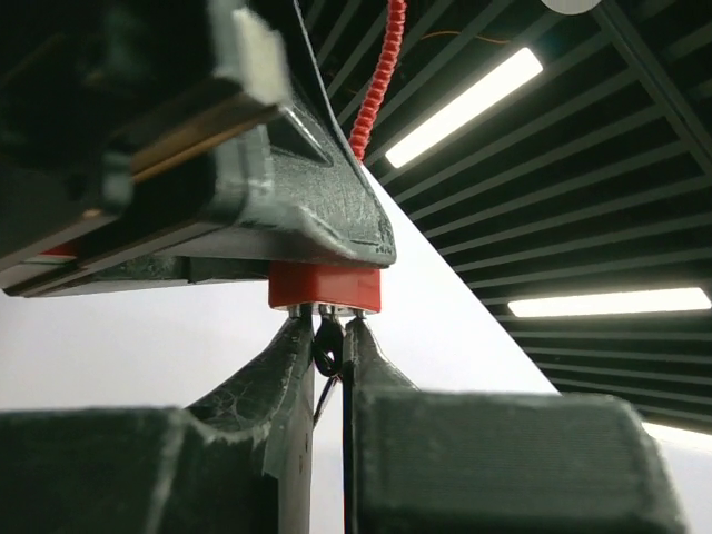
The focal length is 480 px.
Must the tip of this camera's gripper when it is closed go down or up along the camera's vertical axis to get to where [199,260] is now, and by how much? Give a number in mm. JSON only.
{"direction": "up", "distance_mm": 18}

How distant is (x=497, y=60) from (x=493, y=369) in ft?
4.897

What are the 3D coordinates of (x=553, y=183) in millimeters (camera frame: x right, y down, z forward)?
(925, -393, 2236)

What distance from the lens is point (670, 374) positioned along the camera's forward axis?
2561mm

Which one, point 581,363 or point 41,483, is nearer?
point 41,483

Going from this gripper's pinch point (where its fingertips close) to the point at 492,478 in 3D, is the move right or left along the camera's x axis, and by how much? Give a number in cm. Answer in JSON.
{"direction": "right", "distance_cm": 1.7}

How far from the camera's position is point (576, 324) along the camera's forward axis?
9.633ft

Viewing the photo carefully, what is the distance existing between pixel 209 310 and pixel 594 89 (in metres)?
1.644

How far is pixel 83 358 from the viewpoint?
67.7cm

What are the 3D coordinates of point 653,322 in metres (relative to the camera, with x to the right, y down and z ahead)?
(1.533, 0.284, 2.459)

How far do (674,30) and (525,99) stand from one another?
62.4 cm

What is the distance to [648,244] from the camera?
6.837ft

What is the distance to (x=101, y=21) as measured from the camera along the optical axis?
44 millimetres

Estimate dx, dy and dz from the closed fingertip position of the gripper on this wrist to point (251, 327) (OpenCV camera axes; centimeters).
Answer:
(-16.3, 8.2, 63.3)

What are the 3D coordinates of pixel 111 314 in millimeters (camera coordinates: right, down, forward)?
(-362, 70, 700)

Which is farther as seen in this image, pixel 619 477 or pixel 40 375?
pixel 40 375

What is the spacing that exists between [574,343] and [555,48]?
6.383 ft

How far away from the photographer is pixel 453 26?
204.6 centimetres

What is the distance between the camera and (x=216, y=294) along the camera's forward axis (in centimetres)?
76.7

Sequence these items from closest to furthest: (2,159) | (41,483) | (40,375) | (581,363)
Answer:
1. (41,483)
2. (2,159)
3. (40,375)
4. (581,363)

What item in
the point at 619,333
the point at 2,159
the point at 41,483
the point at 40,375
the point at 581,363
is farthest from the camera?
the point at 581,363

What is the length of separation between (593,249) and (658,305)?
0.387m

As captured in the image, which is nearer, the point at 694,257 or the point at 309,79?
the point at 309,79

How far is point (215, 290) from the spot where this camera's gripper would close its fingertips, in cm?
65.5

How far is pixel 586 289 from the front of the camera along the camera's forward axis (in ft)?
8.635

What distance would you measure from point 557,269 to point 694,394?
0.957 m

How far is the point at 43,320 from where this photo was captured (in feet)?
2.177
